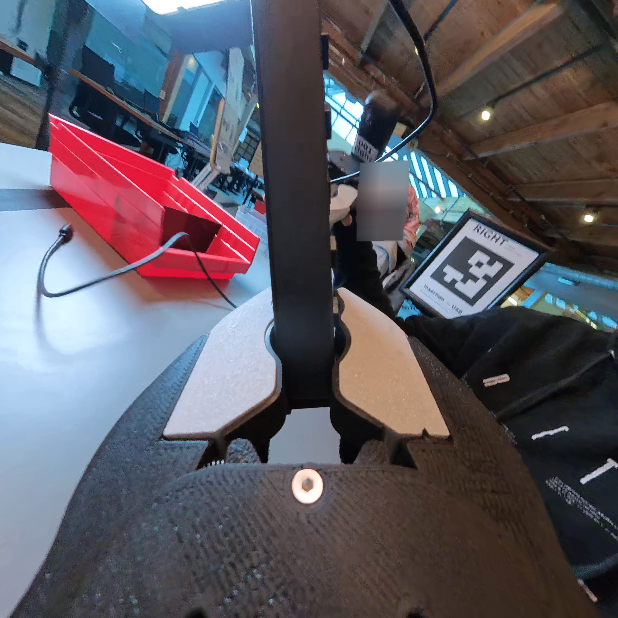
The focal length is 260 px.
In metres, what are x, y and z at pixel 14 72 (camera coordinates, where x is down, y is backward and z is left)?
(-3.574, -3.925, 4.461)

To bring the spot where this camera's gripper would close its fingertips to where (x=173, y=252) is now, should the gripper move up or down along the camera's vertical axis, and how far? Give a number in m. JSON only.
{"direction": "up", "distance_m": 0.067}

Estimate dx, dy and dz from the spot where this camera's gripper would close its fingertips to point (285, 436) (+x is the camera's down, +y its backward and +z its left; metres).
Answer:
(0.142, -0.127, 0.025)

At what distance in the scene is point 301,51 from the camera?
7.6cm

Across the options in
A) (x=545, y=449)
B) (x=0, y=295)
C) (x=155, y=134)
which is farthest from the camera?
(x=155, y=134)

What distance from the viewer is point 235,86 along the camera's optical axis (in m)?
1.039

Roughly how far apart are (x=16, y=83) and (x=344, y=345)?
656.1 centimetres

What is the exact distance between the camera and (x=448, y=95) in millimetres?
3765

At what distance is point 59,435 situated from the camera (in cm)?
16.6

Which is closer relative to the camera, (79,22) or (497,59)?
(79,22)

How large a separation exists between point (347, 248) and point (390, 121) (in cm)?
16.9

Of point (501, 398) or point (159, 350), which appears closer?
point (159, 350)

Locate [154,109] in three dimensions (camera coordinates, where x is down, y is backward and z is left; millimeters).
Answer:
(-3074, -3997, 2384)

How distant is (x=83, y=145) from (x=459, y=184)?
18.982 ft

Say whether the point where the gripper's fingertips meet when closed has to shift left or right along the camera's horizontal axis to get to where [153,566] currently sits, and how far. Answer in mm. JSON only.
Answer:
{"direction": "left", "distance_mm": 24}

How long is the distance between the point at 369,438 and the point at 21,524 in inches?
7.27

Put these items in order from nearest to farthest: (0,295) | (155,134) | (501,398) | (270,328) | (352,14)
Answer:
1. (270,328)
2. (0,295)
3. (501,398)
4. (155,134)
5. (352,14)

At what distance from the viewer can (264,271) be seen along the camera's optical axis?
715 millimetres

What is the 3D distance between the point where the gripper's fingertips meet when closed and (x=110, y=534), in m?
0.116

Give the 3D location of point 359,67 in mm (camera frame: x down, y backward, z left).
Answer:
(-3890, -4170, -815)

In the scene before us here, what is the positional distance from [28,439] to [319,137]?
0.229 metres

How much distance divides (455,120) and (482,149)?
63.5 centimetres

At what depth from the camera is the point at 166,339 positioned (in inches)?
11.42

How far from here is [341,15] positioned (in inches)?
146.69

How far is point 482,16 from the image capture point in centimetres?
264.3

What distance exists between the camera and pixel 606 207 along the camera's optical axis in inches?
144.89

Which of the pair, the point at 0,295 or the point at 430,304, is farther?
the point at 430,304
